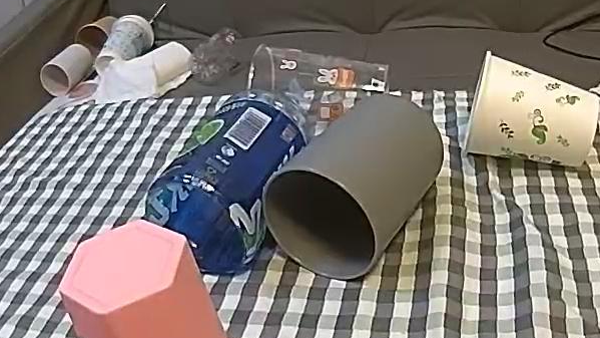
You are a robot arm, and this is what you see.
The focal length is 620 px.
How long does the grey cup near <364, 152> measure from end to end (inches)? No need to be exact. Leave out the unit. 4
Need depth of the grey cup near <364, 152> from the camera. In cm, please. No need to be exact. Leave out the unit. 33
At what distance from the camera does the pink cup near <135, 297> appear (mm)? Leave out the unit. 201
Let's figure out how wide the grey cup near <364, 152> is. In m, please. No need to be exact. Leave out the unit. 0.06
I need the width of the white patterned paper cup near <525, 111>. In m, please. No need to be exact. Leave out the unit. 0.06
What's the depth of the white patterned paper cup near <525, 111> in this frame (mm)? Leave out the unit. 384
